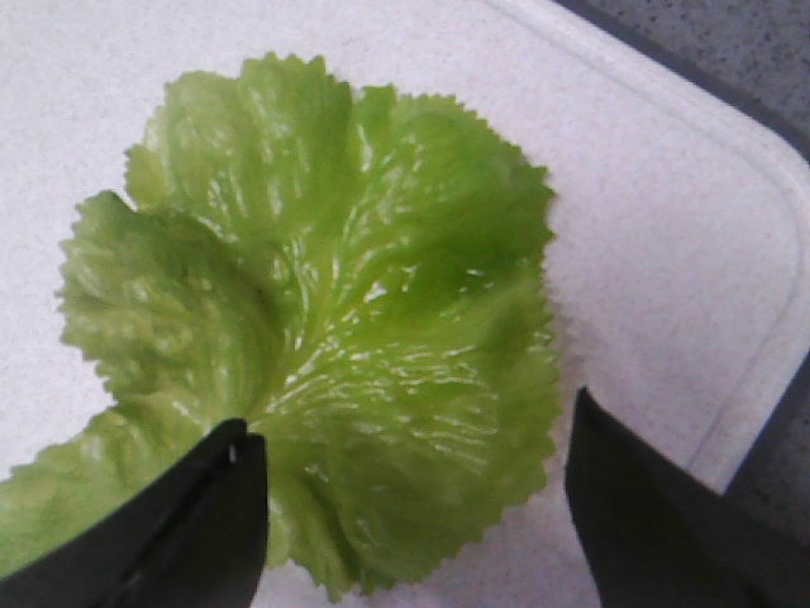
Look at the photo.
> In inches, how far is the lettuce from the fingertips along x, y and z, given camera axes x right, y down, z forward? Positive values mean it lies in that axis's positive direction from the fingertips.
(-0.9, -1.4, 1.4)
